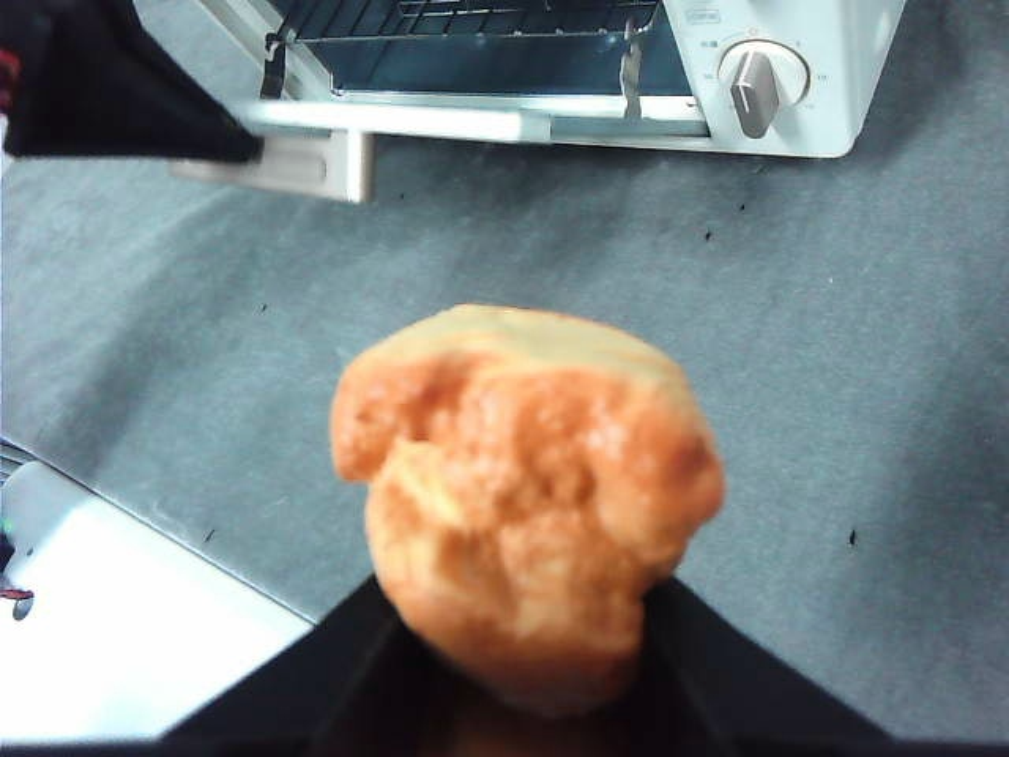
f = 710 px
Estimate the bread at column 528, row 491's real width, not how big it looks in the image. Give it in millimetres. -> 45 millimetres
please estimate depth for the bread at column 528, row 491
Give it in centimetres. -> 7.8 centimetres
